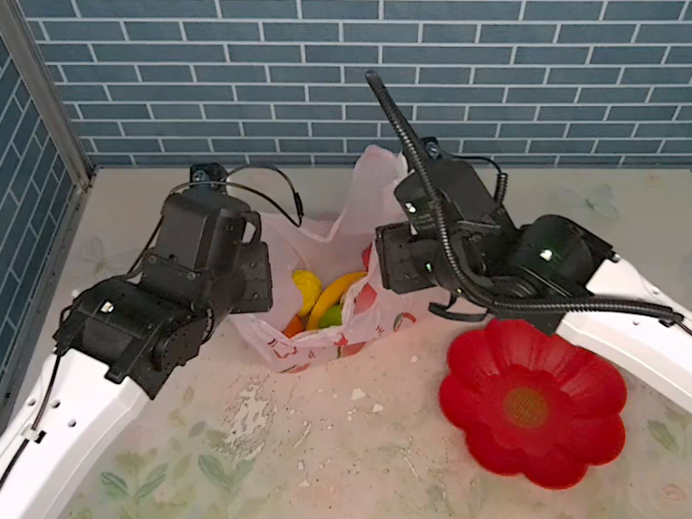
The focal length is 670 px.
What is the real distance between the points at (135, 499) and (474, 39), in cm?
82.5
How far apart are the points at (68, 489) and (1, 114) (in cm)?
76.6
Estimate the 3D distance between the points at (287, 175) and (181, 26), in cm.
53.1
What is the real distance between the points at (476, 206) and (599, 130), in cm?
76.4
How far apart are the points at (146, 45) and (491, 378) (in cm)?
74.7
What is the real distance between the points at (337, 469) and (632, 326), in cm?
53.3
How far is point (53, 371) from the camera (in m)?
0.444
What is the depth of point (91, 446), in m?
0.450
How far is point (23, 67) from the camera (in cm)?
106.8
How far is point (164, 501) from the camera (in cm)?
85.5
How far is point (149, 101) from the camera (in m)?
1.165
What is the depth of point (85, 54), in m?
1.085
